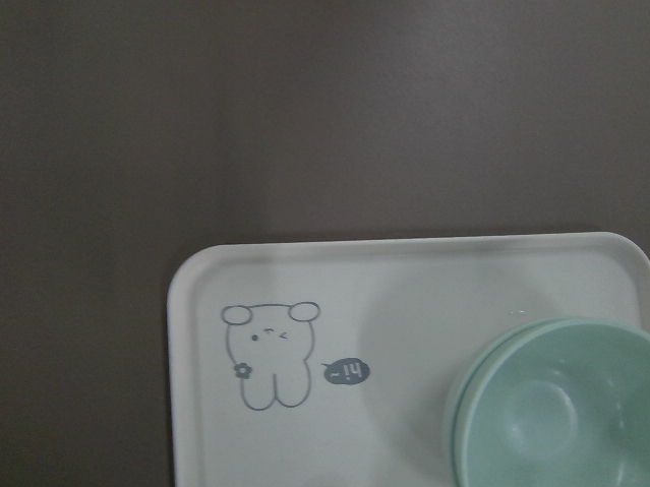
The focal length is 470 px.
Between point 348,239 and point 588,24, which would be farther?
point 588,24

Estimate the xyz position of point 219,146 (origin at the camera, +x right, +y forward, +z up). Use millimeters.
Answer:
(-67, 301, 61)

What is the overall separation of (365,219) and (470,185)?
0.243ft

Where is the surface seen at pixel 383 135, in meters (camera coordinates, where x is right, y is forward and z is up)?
(0.039, 0.312, 0.071)

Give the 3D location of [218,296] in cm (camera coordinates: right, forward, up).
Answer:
(-6.5, 28.9, -3.2)

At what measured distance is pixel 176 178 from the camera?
297mm

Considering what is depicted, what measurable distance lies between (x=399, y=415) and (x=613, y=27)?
30.8 cm

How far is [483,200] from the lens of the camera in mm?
312

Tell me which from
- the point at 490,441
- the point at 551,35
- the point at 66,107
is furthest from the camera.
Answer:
the point at 551,35

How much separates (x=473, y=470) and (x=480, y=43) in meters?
0.274

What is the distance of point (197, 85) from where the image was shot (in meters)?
0.305

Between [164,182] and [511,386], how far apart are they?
0.801 ft

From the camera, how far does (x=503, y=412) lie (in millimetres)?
278

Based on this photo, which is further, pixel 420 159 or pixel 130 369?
pixel 420 159

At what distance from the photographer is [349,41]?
1.041 ft

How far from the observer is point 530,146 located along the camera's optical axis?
0.320 meters

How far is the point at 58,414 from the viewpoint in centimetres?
27.5

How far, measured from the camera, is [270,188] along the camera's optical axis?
0.988ft

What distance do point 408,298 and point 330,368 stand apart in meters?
0.066

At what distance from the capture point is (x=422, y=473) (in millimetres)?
287

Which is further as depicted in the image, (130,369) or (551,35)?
(551,35)

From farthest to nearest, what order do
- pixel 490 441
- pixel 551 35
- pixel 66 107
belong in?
pixel 551 35, pixel 66 107, pixel 490 441

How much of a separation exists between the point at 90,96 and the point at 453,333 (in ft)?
0.897
